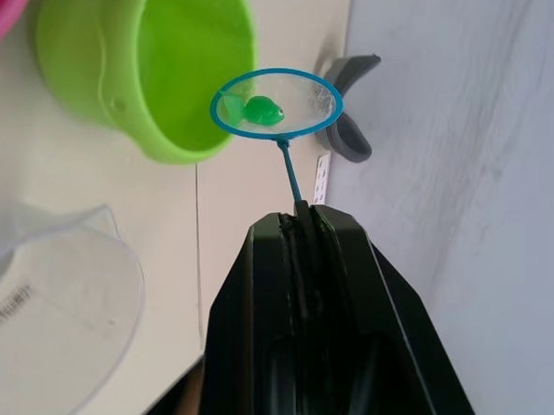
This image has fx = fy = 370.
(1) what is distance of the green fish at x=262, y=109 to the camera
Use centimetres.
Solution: approx. 19.7 cm
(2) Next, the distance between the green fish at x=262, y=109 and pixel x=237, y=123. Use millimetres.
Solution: approx. 16 mm
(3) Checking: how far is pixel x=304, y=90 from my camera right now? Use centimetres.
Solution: approx. 21.0 cm
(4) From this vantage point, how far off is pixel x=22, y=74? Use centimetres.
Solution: approx. 19.5 cm
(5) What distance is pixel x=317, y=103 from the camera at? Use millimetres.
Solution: approx. 204 mm
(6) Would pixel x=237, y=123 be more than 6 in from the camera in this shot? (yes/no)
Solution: yes
